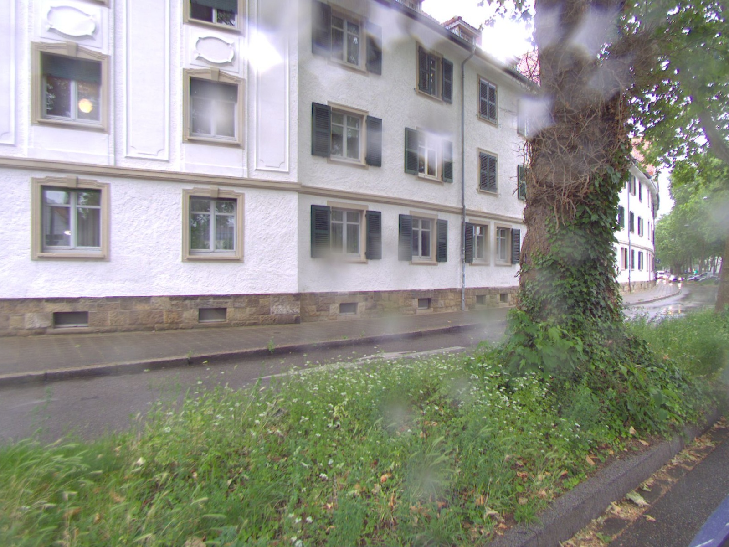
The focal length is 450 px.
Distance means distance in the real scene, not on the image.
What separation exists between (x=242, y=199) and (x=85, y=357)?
5.59 metres

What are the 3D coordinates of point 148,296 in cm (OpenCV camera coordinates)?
(-535, 56, 1144)

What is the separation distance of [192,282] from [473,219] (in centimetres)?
1103

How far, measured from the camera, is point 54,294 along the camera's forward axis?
35.4 feet

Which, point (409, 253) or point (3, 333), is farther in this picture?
point (409, 253)

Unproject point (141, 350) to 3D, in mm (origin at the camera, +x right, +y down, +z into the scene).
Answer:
(-4215, 1400, 8758)

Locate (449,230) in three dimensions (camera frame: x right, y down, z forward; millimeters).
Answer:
(3236, -1572, 17106)

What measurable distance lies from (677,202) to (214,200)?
247 ft

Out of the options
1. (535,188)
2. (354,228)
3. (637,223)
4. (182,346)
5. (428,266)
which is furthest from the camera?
(637,223)

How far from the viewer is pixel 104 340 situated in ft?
32.4

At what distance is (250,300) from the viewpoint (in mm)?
12341

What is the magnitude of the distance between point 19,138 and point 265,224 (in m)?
5.71

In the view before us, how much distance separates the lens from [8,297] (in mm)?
10423

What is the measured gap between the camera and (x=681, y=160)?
19.3 m

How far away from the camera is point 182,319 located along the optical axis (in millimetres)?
11708

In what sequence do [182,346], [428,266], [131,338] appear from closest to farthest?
[182,346], [131,338], [428,266]

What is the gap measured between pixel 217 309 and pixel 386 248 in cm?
572

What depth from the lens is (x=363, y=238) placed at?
14545mm

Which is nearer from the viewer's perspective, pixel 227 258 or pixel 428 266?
pixel 227 258

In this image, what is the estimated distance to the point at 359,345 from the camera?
10.4 m

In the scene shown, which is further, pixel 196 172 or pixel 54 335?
pixel 196 172

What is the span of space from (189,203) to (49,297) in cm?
374

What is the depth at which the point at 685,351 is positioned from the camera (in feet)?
19.4
